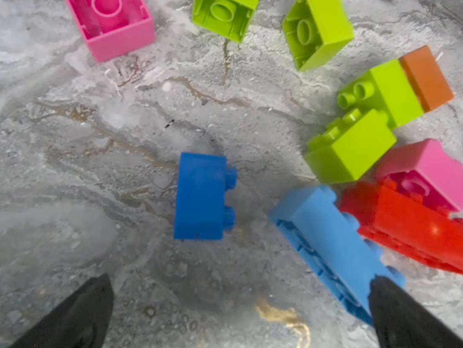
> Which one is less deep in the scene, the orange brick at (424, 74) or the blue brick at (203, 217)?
the blue brick
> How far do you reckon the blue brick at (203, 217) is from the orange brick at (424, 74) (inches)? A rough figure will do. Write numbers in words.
five inches
